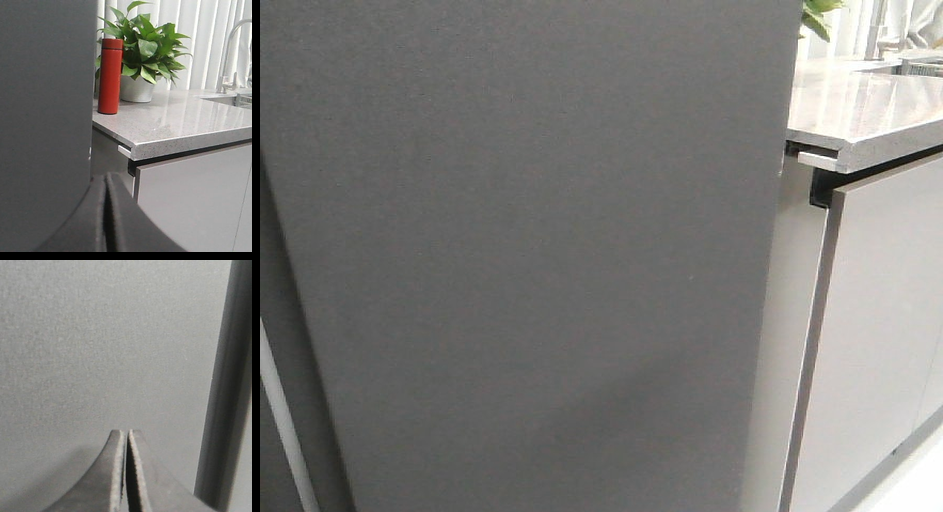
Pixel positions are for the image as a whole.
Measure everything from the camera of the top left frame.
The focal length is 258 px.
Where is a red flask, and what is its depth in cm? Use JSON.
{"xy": [109, 76], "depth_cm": 85.8}
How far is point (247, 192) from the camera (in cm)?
95.0
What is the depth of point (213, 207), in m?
0.871
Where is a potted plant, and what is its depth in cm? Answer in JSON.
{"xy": [144, 50], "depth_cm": 96.9}
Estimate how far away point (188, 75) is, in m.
1.599
